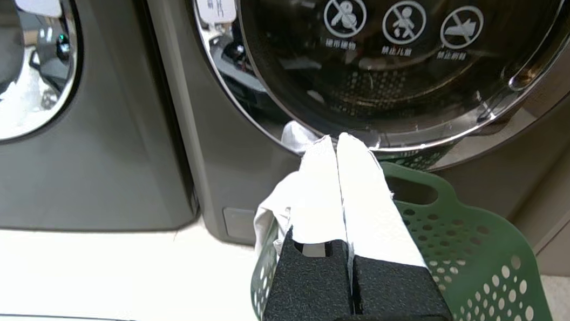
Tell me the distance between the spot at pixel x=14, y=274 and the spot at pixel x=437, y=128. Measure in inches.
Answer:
About 36.2 in.
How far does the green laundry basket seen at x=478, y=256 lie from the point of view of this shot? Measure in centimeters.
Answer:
About 58.4 cm.
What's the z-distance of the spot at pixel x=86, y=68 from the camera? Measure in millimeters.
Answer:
About 550 mm.
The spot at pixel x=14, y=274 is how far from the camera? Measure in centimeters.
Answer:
About 80.2 cm.
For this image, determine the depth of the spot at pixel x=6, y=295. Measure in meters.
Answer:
About 0.769 m.
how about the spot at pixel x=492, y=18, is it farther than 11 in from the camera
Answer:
Yes.
